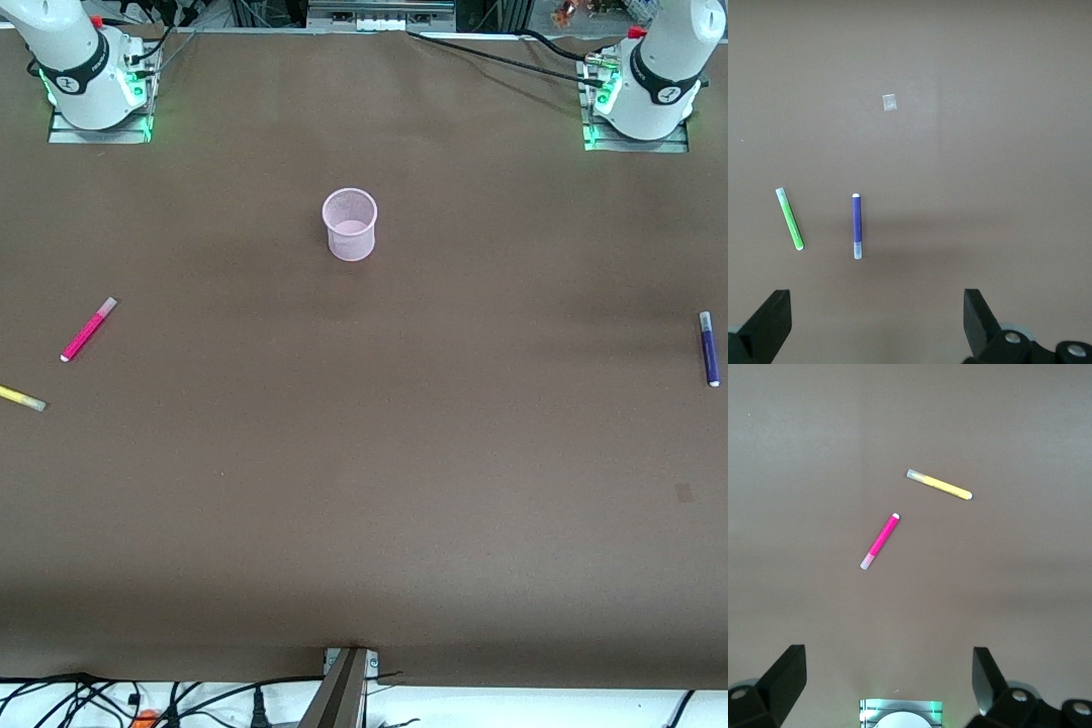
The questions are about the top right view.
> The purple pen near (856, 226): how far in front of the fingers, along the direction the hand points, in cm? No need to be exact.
I'd say 42cm.
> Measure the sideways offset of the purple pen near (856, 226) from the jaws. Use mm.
Should be 70mm left.
